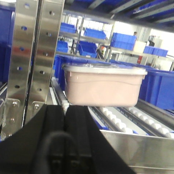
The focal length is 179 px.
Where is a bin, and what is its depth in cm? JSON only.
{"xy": [103, 84], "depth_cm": 63.7}
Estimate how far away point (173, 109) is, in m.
0.838
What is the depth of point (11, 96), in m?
0.456
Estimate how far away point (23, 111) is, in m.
0.474
